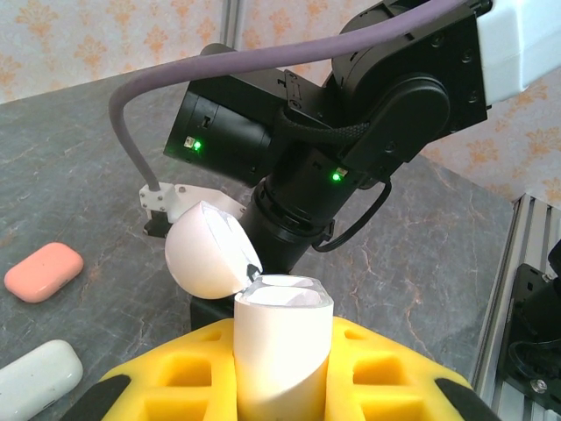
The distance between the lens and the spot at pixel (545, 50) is sixteen centimetres.
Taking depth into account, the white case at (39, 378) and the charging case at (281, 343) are twenty-eight centimetres apart.
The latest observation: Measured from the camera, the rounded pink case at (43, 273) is thirty-one centimetres away.
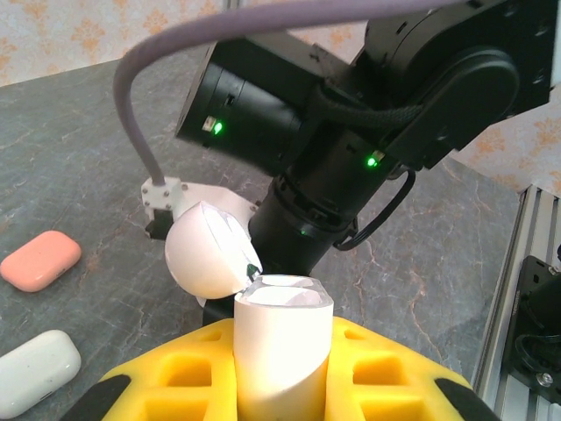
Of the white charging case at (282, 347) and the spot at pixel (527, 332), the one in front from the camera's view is the white charging case at (282, 347).
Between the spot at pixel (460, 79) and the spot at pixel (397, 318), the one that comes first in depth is the spot at pixel (460, 79).
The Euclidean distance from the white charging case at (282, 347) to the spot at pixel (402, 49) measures fourteen centimetres.
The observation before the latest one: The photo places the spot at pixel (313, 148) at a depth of twenty centimetres.
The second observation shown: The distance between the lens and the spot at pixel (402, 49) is fifteen centimetres.
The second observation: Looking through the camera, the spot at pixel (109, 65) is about sixty centimetres away.
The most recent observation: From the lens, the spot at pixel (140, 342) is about thirty centimetres away.
